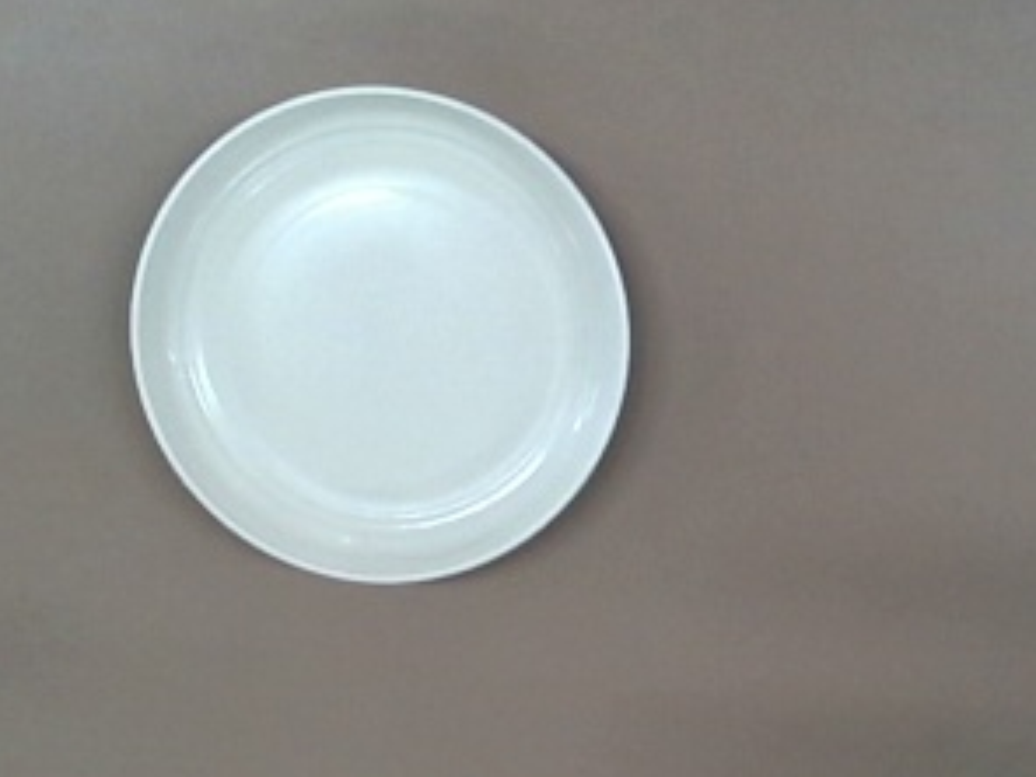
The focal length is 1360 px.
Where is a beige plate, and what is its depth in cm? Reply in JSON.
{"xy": [379, 334], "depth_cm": 55.9}
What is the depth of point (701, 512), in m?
0.583
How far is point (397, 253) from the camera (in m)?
0.553
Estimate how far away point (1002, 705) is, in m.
0.601
